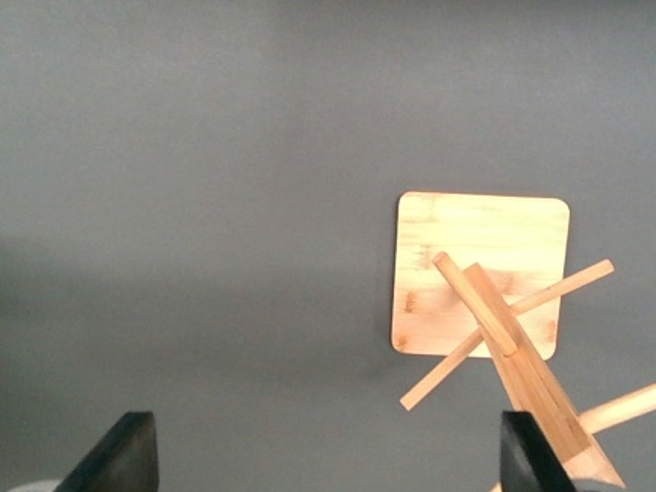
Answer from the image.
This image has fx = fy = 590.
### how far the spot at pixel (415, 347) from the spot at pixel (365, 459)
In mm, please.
It comes to 137 mm.

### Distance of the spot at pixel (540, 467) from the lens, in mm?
About 120 mm.

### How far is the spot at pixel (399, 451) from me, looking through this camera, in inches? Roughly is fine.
Somewhere near 24 in.

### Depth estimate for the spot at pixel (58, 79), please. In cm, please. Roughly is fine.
Approximately 58 cm.

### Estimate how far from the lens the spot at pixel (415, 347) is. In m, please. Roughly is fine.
Roughly 0.59 m from the viewpoint.

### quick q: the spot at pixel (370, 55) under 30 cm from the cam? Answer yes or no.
No.

